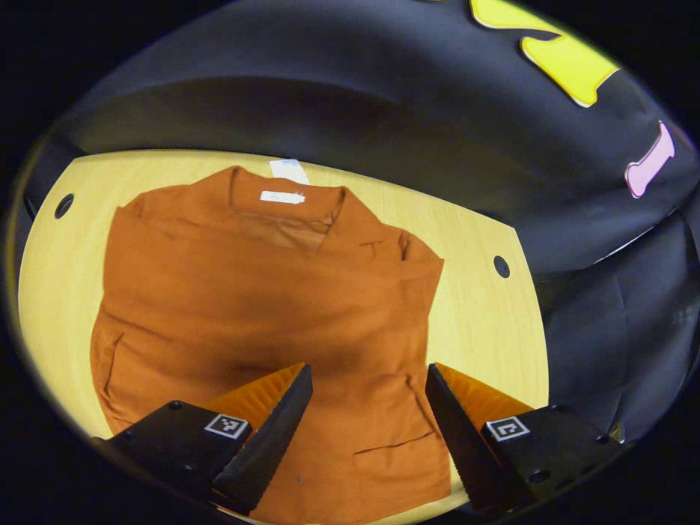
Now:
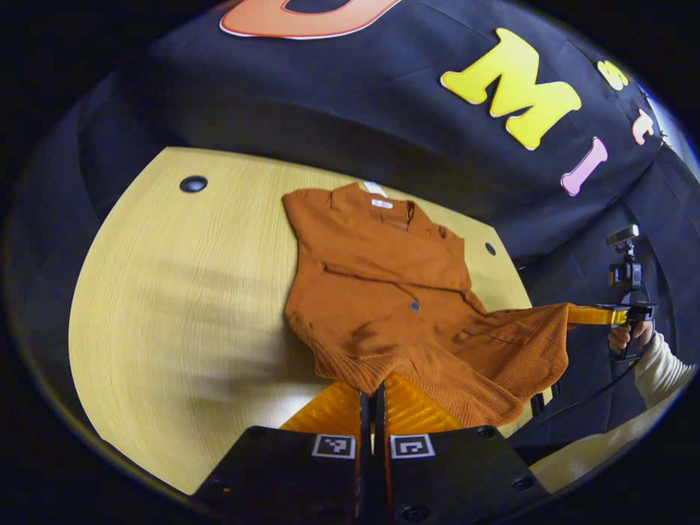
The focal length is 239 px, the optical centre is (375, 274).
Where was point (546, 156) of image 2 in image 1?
[608, 124]
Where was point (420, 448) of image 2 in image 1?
on the gripper
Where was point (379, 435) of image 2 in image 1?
on the gripper
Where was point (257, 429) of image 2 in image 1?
on the gripper
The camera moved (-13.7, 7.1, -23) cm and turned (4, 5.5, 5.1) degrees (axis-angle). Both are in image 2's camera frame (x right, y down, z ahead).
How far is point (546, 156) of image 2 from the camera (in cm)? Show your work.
Same point in image 1: (608, 124)
Lens distortion: too large to triangulate
Estimated depth ≈ 42.0 cm
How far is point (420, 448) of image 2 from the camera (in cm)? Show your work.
Same point in image 1: it moves with the camera, so can't triangulate
Estimated depth ≈ 5.7 cm
